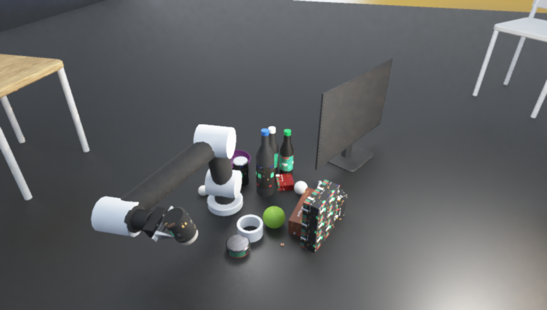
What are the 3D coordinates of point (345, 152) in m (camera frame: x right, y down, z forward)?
(0.351, -0.014, 1.758)

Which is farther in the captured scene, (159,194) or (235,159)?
(235,159)

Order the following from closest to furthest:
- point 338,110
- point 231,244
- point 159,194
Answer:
point 159,194 < point 231,244 < point 338,110

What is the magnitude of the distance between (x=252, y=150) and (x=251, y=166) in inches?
5.42

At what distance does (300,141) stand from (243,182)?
479mm

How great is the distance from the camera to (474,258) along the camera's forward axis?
126.1 centimetres

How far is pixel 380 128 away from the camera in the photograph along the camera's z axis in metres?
2.049

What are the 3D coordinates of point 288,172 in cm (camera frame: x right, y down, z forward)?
(6.5, 8.0, 162.6)

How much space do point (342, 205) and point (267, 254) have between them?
34.3 centimetres

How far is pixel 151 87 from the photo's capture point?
98.84 inches

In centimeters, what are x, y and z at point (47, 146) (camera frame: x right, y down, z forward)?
(-115.8, -4.1, 184.8)

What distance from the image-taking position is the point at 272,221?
4.365 ft

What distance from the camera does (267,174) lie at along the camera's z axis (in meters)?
1.470

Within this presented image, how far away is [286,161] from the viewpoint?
159.2 centimetres

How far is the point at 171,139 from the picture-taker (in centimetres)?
191.9

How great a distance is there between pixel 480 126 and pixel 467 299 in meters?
1.281

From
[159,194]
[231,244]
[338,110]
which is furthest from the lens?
[338,110]

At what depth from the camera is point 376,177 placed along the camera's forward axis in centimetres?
165.2

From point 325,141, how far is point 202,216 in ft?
1.938

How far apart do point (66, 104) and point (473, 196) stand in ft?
7.659

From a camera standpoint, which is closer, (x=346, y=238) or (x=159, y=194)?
(x=159, y=194)

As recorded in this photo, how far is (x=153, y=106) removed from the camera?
2260mm
